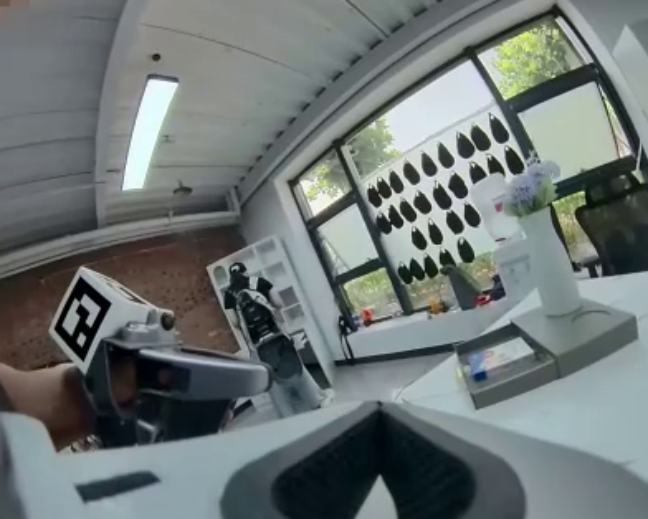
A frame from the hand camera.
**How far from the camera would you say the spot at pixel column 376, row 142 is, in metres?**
Along the camera's viewing axis, the spot at pixel column 376, row 142 is 2.597m out.

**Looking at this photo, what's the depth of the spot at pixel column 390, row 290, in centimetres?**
The spot at pixel column 390, row 290 is at a depth of 280.9cm.

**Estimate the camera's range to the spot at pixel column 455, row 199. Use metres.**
The camera sees the spot at pixel column 455, row 199 at a depth of 2.107m.

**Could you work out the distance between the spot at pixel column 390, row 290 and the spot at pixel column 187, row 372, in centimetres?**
From the spot at pixel column 390, row 290 to the spot at pixel column 187, row 372 it is 280.6cm.

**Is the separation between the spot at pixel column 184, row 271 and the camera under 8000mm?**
Yes

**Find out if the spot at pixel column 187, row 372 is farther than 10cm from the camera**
Yes

